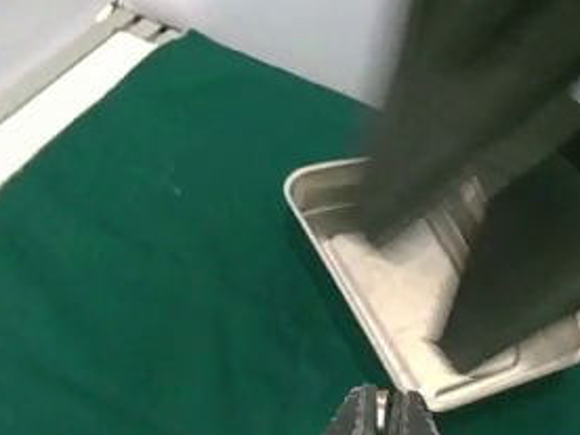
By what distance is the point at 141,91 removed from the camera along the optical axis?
780mm

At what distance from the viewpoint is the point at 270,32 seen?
85.3 cm

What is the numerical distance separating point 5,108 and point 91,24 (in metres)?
0.149

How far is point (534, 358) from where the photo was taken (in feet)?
1.991

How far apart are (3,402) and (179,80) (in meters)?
0.360

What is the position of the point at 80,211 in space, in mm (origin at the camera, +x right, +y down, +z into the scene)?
(-156, -3, 666)

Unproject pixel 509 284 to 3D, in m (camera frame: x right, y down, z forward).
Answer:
(0.059, 0.018, 0.218)

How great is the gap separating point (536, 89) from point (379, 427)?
86mm

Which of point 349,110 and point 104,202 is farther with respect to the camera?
point 349,110

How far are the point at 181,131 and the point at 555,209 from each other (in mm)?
555

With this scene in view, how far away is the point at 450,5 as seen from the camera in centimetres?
18.9

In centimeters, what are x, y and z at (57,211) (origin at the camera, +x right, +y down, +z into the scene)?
(-17.2, -0.3, 66.4)

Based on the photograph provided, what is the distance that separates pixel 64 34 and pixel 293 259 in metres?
0.335

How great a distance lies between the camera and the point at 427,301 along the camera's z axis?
64.3cm

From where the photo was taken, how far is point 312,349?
597 millimetres

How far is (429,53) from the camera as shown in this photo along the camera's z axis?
185 millimetres

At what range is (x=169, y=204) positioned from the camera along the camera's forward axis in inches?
26.90

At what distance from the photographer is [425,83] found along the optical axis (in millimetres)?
182

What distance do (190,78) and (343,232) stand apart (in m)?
0.227
